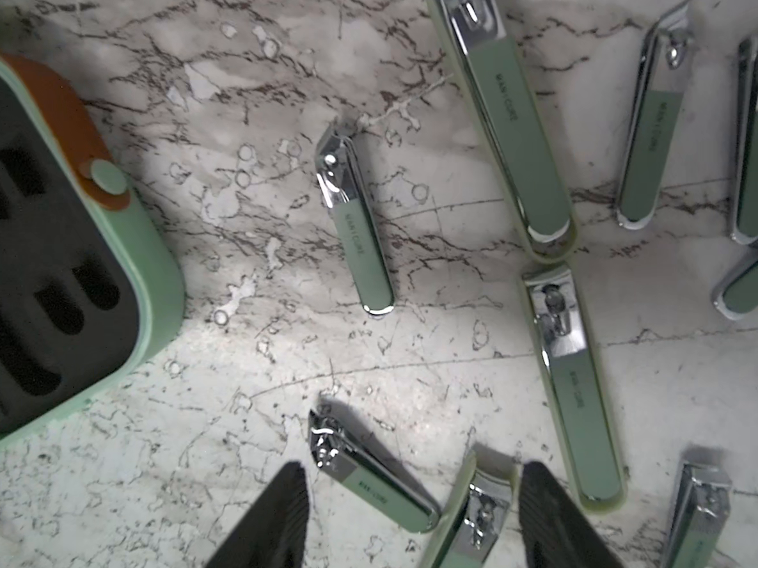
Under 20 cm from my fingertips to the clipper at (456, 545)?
yes
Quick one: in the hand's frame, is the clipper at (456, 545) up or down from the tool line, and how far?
6.5 cm down
